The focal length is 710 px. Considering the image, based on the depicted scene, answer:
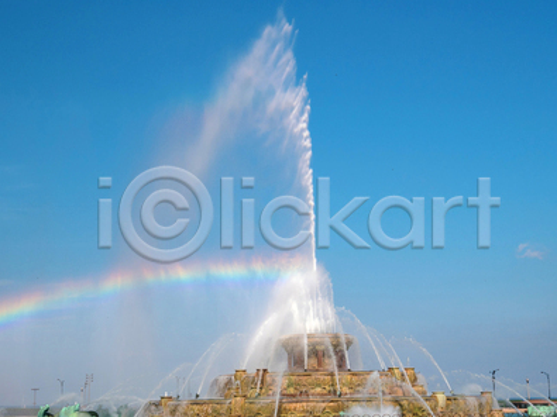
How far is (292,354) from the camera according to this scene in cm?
4720

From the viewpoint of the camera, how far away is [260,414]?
109ft

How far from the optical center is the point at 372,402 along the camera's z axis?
3283 cm

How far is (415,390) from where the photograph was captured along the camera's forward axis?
37.4 meters

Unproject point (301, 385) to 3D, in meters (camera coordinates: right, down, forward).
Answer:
(1.19, 9.28, 37.04)

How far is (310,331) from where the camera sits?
48.3 m

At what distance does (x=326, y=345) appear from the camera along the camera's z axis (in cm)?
4584

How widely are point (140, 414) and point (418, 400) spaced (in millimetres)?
15226

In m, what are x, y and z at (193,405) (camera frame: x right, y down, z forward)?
(-4.25, 9.91, 35.74)

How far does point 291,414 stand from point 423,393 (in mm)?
8909

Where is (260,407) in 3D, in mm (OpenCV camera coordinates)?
(-859, 9439, 33469)

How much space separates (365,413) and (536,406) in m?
15.5

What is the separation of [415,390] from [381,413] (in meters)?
5.85

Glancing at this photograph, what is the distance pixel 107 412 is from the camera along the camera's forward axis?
146 feet

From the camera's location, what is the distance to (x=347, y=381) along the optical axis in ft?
121

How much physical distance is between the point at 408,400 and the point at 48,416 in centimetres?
1616

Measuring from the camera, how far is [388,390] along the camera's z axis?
36.9 meters

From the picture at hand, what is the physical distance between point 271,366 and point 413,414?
18409 mm
